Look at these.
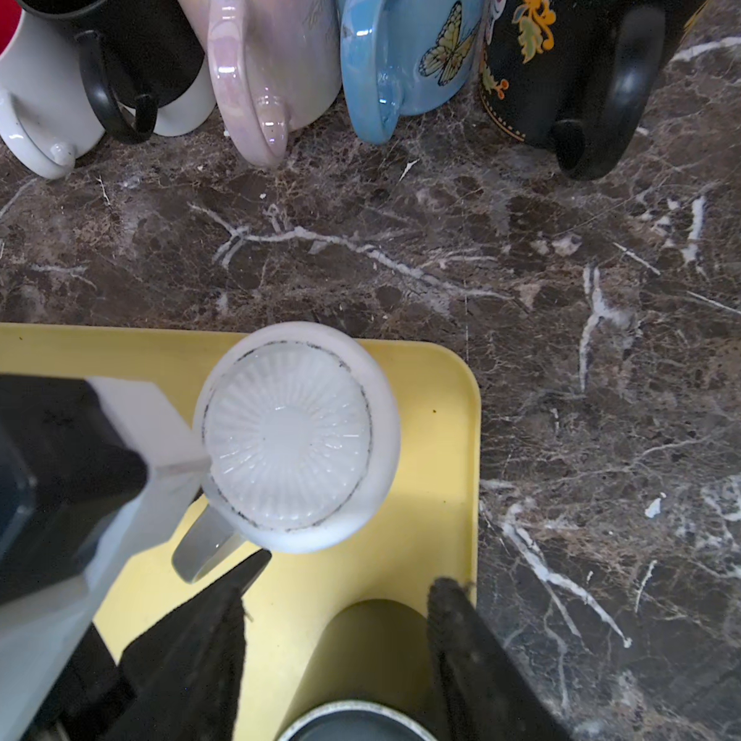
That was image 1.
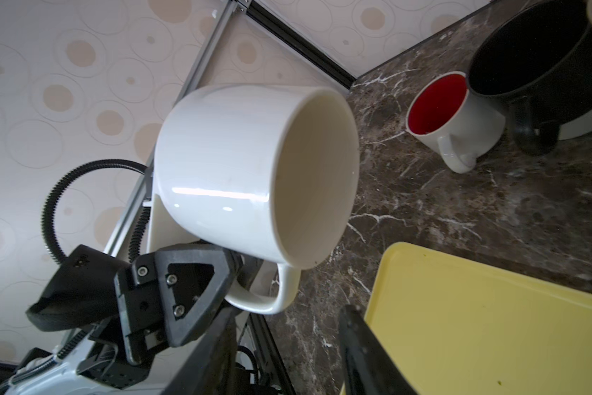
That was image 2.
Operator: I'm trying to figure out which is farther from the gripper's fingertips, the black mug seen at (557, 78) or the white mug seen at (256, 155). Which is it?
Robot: the black mug
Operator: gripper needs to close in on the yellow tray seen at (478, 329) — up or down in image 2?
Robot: down
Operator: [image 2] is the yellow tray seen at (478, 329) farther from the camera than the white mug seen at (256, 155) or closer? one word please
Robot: farther
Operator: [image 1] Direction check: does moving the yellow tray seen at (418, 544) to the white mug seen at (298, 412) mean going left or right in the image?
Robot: left
